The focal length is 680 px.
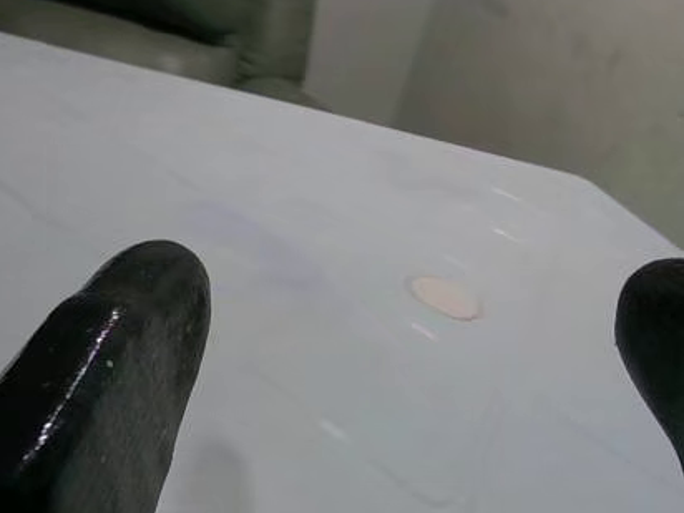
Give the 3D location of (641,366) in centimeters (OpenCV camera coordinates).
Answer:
(4.3, 1.6, 9.6)

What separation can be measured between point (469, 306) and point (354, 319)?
9.4 cm

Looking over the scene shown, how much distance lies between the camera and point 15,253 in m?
0.32

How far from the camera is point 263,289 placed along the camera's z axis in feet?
1.19

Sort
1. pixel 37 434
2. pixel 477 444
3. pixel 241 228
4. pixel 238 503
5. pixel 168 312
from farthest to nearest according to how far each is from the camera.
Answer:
pixel 241 228 > pixel 477 444 > pixel 238 503 > pixel 168 312 > pixel 37 434

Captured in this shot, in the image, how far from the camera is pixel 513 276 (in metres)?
0.49

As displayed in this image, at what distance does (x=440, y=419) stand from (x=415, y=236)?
21.6 centimetres

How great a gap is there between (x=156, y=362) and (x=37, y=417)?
0.066ft

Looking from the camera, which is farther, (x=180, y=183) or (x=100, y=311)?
(x=180, y=183)

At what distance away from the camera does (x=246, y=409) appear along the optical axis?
271mm

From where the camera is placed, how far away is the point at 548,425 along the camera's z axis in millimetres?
327

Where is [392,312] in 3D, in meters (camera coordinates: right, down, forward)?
(0.029, 0.031, 0.383)

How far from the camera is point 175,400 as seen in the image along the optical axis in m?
0.09

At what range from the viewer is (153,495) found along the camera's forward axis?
0.09m

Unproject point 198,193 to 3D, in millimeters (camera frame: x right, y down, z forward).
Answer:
(-93, -42, 447)

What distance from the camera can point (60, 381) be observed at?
0.217 ft

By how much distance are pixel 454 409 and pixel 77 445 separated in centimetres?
27.0

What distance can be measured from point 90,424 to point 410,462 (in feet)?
0.73

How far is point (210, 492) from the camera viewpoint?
0.748 ft

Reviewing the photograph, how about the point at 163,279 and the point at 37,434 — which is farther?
the point at 163,279

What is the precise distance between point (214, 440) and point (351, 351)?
9.9 centimetres

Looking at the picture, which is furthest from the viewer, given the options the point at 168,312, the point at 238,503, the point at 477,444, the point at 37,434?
the point at 477,444

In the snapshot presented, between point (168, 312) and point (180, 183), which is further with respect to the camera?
point (180, 183)
